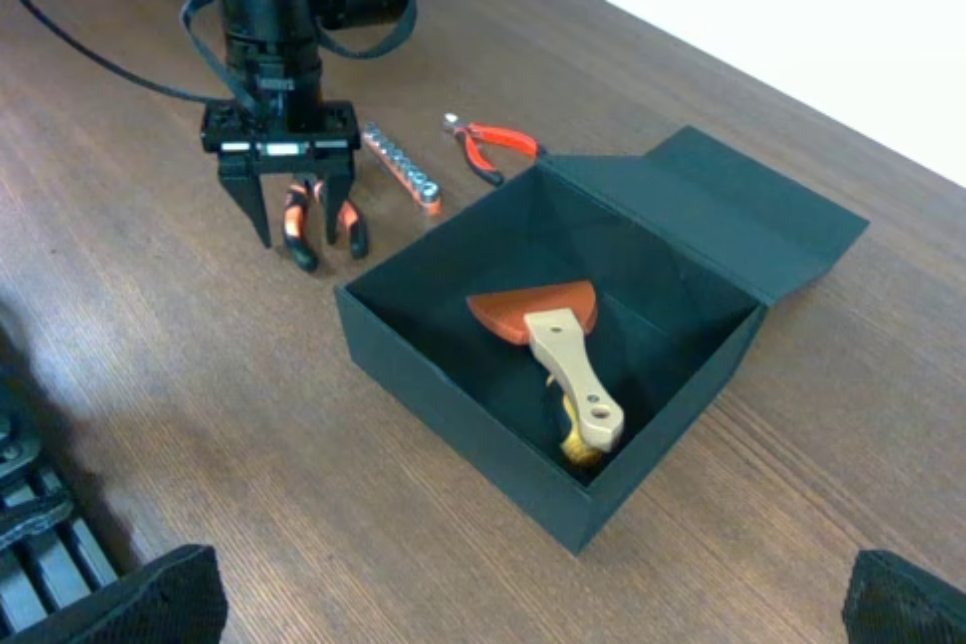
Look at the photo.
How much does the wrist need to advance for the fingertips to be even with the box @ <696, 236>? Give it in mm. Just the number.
375
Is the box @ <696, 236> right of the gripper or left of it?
right
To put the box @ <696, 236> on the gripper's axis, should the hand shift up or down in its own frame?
down
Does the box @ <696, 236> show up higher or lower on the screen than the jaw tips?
higher
